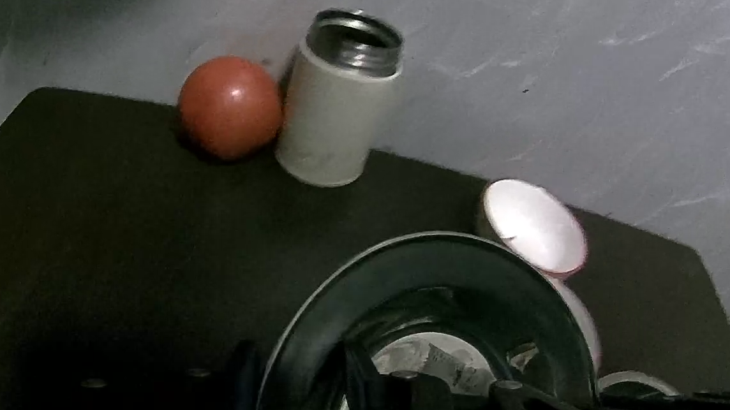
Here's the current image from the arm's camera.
- With the gripper at the image centre, which of its sides is less likely to bump the red ball, left or right?
= right
- Suppose a robot drags the red ball a little to the right. Relative to the image, is that away from the centre or toward the centre?
= toward the centre
